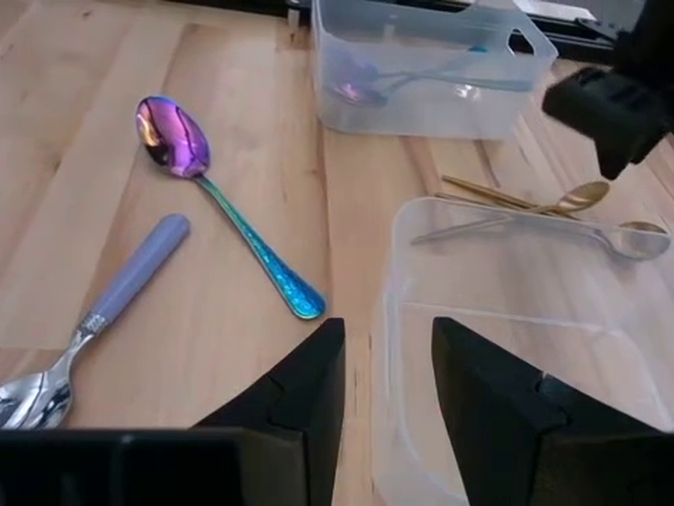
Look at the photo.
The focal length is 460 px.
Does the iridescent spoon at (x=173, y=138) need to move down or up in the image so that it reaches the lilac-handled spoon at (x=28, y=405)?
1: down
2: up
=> 1
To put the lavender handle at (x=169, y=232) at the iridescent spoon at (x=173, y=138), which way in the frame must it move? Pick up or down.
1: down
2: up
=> 2
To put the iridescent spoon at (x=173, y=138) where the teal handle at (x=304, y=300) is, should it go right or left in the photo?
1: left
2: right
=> 2
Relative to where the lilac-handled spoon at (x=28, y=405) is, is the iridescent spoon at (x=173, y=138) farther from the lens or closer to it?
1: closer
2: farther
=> 2
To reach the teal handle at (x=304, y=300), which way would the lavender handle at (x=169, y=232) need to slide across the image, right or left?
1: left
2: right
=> 2
